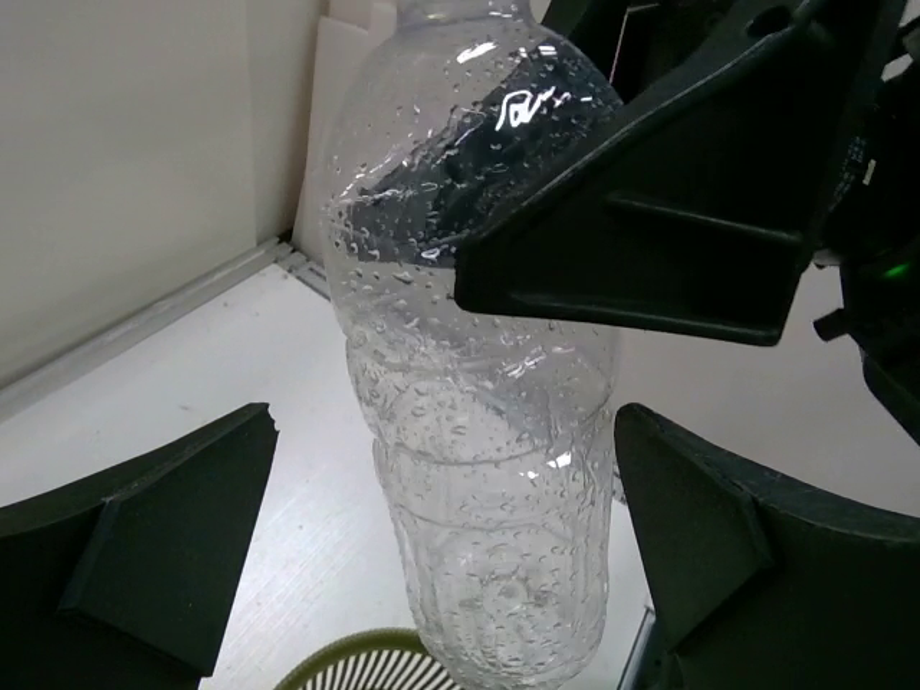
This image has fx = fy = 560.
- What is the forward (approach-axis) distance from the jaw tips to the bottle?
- Estimated 2.4 centimetres.
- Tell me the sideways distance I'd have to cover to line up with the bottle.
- That's 0.4 centimetres right.
